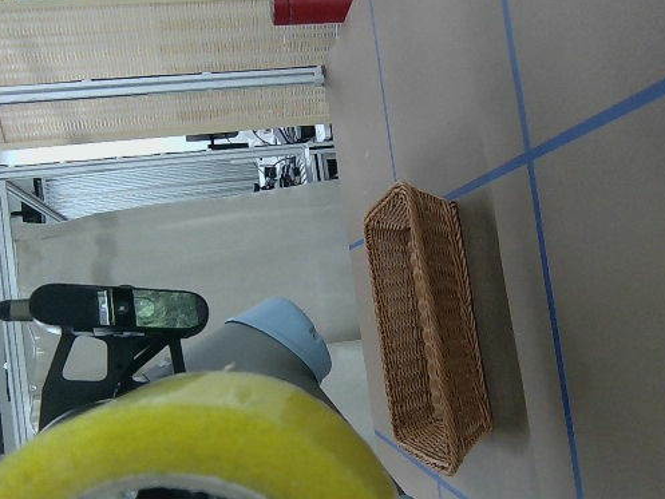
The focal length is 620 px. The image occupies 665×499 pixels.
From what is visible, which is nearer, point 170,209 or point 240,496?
point 240,496

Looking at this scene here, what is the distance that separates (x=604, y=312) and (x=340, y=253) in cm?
142.9

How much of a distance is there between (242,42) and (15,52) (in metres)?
0.600

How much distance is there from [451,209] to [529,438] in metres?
0.268

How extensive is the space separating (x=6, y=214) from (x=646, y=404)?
6.133ft

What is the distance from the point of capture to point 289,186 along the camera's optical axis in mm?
1920

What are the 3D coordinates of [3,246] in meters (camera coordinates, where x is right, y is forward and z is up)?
(-0.977, 1.832, 0.008)

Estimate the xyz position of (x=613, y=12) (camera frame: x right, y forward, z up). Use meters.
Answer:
(0.194, 0.431, 0.163)

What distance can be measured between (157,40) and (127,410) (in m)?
1.751

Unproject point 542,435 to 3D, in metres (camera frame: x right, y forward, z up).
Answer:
(0.204, 0.593, -0.181)

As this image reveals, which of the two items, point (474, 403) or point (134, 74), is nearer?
point (474, 403)

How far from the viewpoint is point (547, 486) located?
59.5 cm

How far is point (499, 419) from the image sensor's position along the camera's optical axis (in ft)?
2.242

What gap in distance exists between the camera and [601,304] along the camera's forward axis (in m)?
0.480

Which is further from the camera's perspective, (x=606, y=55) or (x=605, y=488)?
(x=605, y=488)

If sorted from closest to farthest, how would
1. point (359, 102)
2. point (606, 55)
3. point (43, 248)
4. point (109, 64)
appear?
point (606, 55) < point (359, 102) < point (109, 64) < point (43, 248)

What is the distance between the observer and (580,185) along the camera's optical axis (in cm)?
49.1

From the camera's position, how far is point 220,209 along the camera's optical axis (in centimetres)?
188.3

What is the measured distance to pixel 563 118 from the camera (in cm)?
50.2

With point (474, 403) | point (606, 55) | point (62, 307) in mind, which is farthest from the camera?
point (474, 403)

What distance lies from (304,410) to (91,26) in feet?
5.802

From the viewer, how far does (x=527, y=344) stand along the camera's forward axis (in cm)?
60.4

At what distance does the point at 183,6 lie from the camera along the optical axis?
169.7 centimetres
